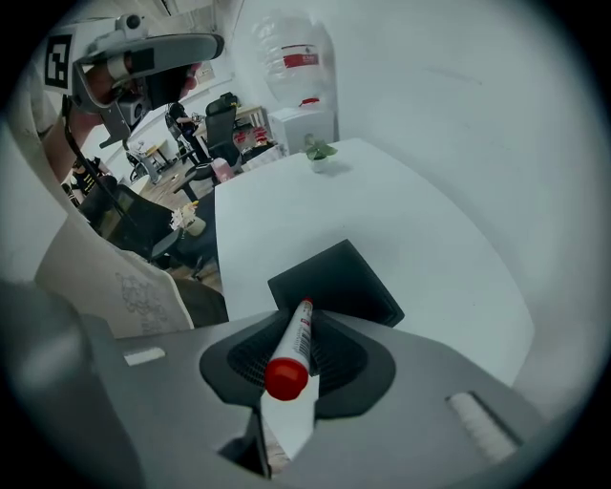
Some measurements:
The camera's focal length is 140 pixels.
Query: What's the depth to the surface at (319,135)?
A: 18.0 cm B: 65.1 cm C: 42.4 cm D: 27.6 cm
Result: B
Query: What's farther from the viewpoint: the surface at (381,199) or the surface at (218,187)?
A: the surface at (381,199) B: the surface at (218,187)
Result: B
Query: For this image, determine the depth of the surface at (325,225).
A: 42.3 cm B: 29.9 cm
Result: B
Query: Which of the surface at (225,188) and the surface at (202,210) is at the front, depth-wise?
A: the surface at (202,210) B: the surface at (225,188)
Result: B
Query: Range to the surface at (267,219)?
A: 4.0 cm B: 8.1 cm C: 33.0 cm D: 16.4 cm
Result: C
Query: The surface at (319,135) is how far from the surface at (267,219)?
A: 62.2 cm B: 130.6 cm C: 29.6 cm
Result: A
